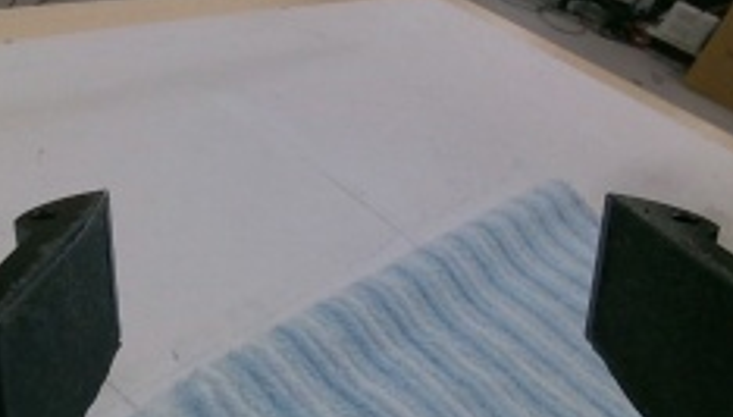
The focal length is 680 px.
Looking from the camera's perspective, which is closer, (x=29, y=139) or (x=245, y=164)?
(x=29, y=139)

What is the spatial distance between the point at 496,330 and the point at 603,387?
0.04 m

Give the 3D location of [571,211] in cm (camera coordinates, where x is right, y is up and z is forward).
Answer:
(10.4, -0.2, 36.2)

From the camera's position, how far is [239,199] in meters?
0.27

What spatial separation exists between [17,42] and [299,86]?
14.9 centimetres

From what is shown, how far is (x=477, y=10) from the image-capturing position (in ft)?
2.14

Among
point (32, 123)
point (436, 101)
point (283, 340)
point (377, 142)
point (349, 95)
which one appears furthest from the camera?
point (436, 101)

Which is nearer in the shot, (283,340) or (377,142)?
(283,340)

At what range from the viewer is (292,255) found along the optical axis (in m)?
0.26

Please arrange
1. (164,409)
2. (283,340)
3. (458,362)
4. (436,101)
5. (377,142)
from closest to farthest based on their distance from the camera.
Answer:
(164,409), (283,340), (458,362), (377,142), (436,101)

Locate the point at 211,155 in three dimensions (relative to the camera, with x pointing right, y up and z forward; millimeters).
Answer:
(-69, 24, 294)

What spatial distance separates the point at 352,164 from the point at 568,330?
0.12m

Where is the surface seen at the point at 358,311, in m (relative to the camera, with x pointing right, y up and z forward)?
(-0.003, -0.036, 0.240)

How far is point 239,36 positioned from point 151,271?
0.23 metres

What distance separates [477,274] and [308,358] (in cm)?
9.5

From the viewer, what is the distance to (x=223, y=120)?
1.053ft

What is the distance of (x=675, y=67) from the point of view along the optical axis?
10.523 feet

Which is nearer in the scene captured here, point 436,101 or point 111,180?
point 111,180

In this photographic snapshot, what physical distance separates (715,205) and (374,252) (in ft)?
0.86

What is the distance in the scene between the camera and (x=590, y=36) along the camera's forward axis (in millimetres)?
3216

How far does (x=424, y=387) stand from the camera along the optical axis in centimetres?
22.5

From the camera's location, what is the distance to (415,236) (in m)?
0.30

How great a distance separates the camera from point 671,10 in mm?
3325
